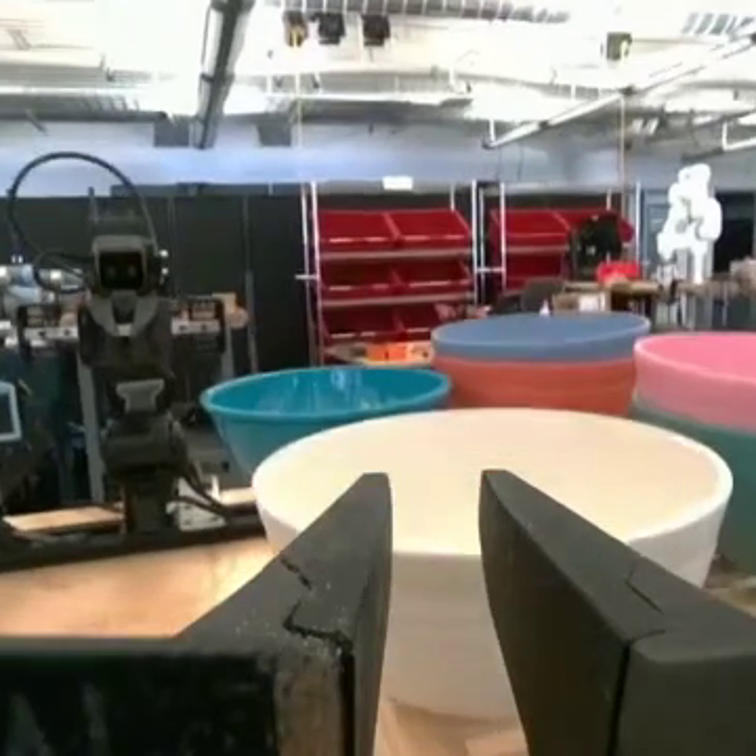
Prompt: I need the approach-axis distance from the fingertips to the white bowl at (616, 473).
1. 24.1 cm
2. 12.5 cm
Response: 2

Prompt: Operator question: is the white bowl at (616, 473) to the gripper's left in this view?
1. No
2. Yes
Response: 1

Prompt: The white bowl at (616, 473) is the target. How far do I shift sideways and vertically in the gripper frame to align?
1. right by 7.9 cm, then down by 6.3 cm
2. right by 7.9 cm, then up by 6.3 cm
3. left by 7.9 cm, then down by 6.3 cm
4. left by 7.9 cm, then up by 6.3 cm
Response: 1

